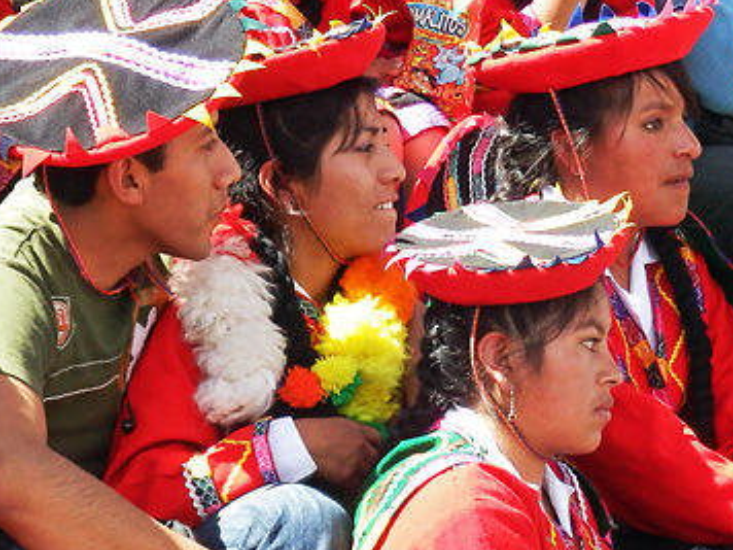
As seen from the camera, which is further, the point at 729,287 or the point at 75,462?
the point at 729,287

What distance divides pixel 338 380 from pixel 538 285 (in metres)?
0.93

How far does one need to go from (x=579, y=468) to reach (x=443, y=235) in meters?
1.14

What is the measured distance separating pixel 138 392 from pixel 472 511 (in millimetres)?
1162

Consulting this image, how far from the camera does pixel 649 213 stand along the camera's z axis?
341 inches

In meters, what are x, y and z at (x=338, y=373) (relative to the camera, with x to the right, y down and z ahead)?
(-0.05, 0.20, 7.98)

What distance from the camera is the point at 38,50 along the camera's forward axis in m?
7.70

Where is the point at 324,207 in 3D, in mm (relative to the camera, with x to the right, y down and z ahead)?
(-87, -140, 8330)

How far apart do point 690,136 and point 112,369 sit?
170 cm

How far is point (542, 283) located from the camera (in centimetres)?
713

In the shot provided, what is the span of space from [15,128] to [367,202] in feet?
3.51

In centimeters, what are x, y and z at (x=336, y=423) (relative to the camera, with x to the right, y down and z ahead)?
(-6, 29, 776)

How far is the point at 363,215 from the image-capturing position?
831 cm

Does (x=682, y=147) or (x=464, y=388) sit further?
(x=682, y=147)

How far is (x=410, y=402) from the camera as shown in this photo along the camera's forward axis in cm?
798

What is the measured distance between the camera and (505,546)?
22.0 ft

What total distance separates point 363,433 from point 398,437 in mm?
233

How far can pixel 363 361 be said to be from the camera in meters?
8.05

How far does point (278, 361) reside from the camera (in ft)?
25.6

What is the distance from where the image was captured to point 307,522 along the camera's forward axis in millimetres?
7151
